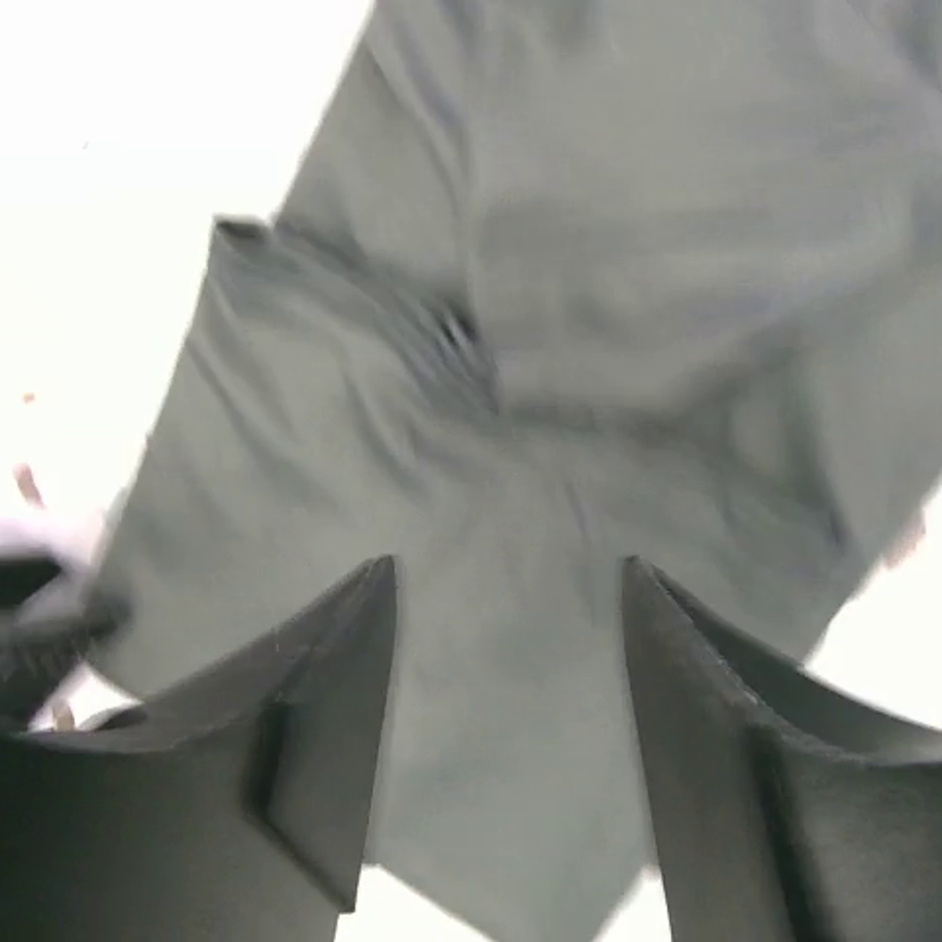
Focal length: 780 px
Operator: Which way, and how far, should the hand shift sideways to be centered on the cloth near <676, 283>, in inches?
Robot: 1.9 in to the right
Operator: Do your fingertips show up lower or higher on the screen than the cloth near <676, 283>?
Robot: lower
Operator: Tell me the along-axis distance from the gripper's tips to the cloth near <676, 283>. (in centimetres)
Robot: 10.9 cm
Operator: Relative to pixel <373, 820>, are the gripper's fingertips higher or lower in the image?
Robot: higher
